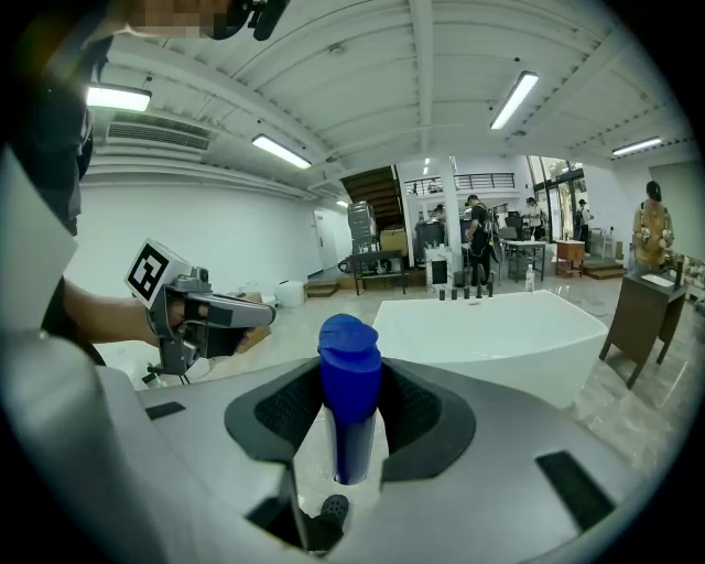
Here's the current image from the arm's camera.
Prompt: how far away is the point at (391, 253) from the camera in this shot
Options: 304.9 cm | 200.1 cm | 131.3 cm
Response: 304.9 cm

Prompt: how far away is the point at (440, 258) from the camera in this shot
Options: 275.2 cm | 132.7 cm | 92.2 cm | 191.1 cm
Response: 275.2 cm

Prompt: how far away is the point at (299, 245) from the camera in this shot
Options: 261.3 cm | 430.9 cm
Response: 430.9 cm

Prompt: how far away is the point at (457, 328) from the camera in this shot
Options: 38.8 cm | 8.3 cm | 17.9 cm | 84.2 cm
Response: 84.2 cm

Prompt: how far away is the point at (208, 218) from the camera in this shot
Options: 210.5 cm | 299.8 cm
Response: 210.5 cm

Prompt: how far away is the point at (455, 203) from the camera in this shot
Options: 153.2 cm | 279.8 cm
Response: 279.8 cm

